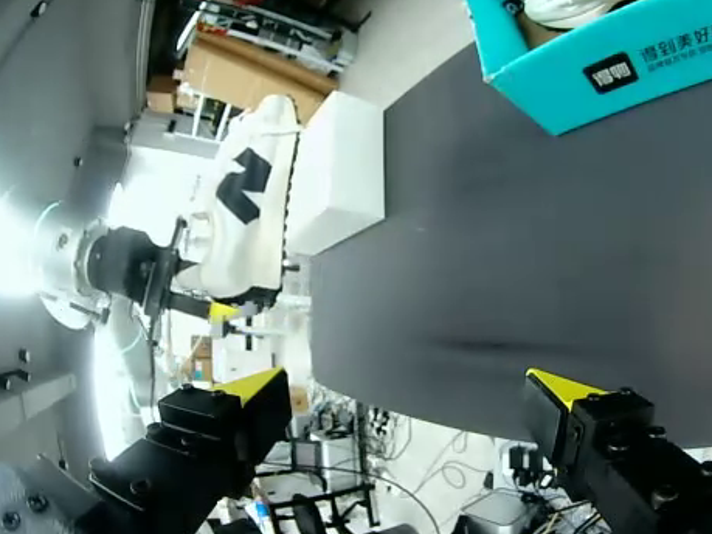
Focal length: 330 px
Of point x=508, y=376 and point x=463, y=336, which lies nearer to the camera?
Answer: Point x=508, y=376
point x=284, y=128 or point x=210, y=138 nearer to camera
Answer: Point x=284, y=128
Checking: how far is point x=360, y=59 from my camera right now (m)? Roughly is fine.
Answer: 2.9 metres
